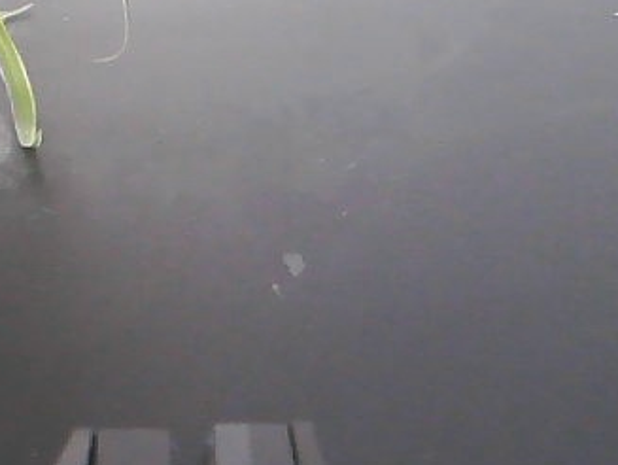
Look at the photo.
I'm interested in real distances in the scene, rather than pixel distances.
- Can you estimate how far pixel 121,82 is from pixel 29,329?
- Straight line: 21.2 centimeters.
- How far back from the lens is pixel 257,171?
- Approximately 43.2 centimeters.
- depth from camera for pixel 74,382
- Estimated at 32.3 centimeters.
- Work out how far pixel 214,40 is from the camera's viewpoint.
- 55.8 centimeters from the camera.
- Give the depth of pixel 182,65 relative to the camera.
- Around 53.4 centimeters.
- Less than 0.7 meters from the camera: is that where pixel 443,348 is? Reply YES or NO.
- YES
